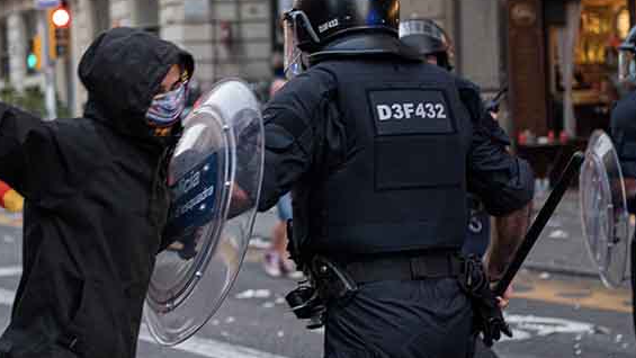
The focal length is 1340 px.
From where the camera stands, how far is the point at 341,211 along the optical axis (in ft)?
12.8

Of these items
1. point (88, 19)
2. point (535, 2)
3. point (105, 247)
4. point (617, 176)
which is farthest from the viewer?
point (88, 19)

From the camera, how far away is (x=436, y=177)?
3959 mm

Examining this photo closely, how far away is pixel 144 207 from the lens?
3495mm

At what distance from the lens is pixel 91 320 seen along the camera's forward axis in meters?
3.37

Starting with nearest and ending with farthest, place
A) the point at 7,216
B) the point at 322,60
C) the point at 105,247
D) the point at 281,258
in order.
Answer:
the point at 105,247, the point at 322,60, the point at 281,258, the point at 7,216

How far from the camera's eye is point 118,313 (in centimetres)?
344

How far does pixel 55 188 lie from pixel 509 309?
8122 millimetres

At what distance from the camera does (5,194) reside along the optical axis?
17.0ft

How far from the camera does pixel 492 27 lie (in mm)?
19542

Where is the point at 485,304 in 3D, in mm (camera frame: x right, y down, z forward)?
(504, 378, 4046)

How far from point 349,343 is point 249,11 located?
28.5 m

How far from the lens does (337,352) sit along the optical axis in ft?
12.8

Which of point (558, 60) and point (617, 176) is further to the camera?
point (558, 60)

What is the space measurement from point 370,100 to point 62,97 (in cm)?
3357

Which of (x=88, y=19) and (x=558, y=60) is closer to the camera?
(x=558, y=60)

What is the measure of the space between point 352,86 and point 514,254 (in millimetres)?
1071

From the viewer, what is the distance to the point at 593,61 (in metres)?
18.9

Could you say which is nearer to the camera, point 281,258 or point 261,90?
point 281,258

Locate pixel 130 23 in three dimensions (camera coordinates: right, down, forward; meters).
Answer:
(-4.67, -3.87, 33.25)

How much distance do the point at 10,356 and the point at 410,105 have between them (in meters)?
1.37

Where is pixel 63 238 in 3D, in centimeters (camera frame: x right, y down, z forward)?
(-65, 15, 338)

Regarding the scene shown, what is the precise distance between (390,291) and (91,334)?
921mm
